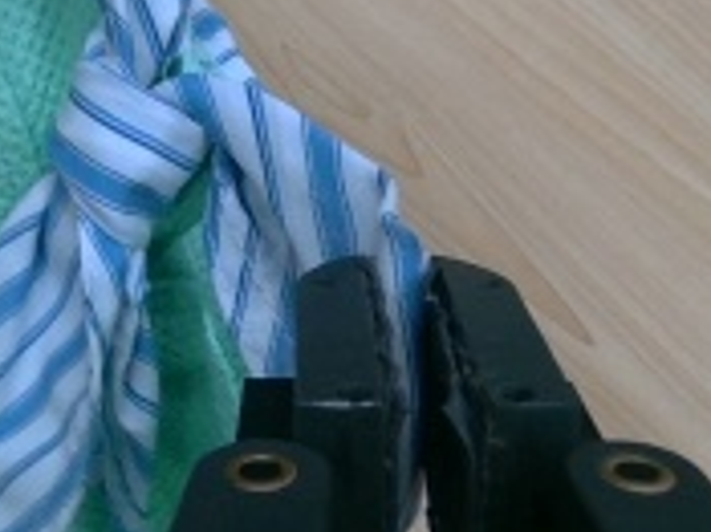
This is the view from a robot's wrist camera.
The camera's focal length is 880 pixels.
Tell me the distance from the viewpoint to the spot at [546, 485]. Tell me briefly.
It's 75 millimeters away.

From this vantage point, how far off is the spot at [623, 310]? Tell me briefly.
About 266 millimeters.

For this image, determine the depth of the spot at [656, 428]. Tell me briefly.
Close to 250 millimeters.

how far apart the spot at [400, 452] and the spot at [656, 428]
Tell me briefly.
182 millimeters

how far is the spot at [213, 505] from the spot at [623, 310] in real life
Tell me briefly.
Best guess: 220 millimeters.

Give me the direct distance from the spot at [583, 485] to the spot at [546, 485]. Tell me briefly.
The distance is about 7 millimeters.

